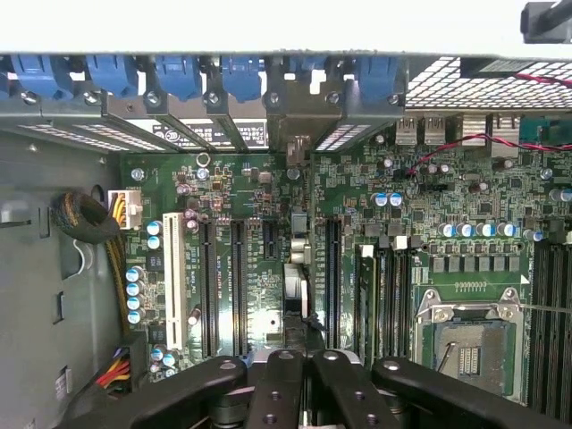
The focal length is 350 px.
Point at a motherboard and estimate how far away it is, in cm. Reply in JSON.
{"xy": [416, 264], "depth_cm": 23.4}
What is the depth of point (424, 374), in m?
0.098
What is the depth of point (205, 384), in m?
0.092
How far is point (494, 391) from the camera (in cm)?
24.1
